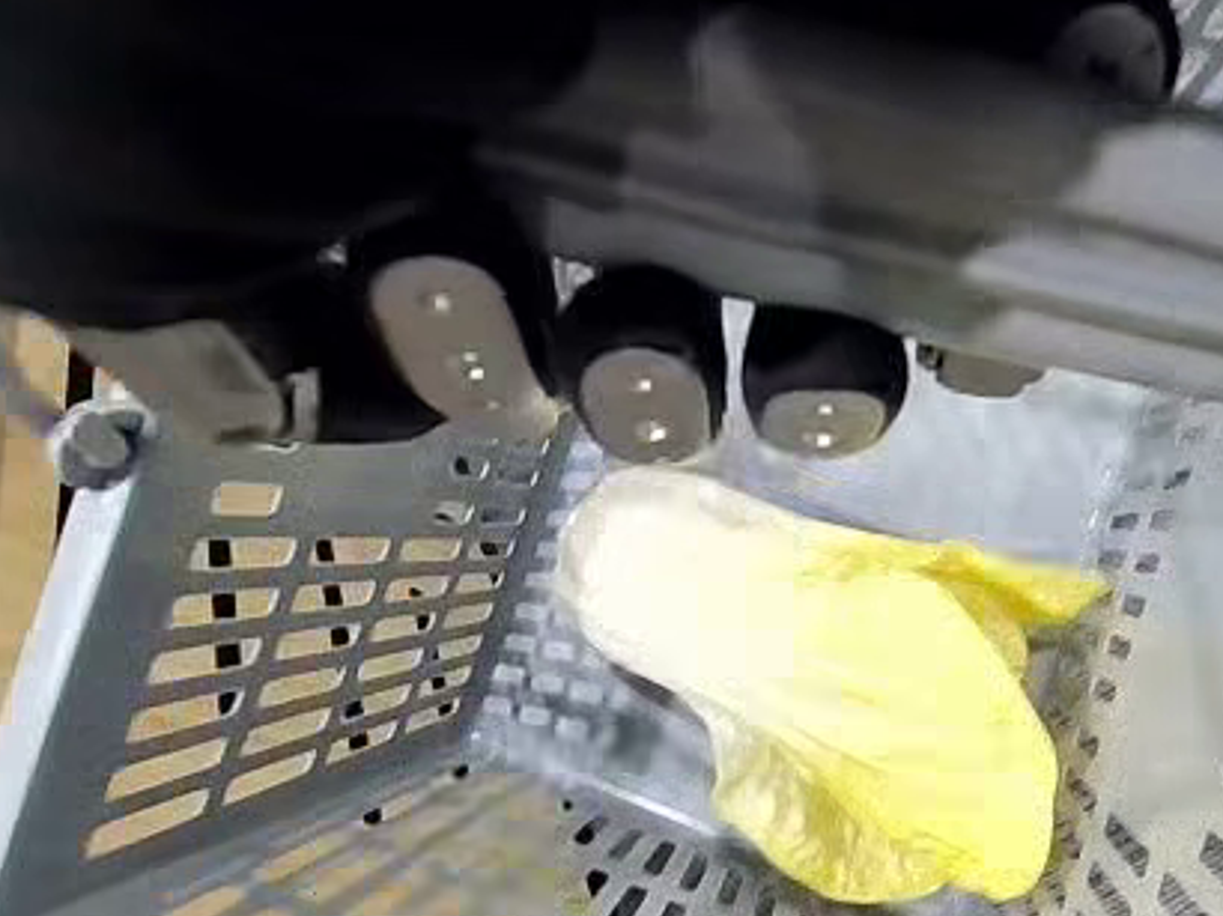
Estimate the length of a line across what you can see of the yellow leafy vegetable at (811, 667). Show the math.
Real size ~ 11.2 cm
Endpoints: (764, 856), (846, 529)
Size in the image = sqrt((846 - 764)**2 + (856 - 529)**2) = 337 px
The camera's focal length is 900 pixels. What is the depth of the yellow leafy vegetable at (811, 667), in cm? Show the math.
Depth = focal length * real size / size in the image = 900 * 11.2 / 337 = 29.9 cm
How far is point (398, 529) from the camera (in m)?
0.303
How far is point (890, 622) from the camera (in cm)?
29.1
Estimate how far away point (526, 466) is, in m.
0.342
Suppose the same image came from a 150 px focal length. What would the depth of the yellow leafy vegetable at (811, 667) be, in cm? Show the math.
Depth = focal length * real size / size in the image = 150 * 11.2 / 337 = 5.0 cm
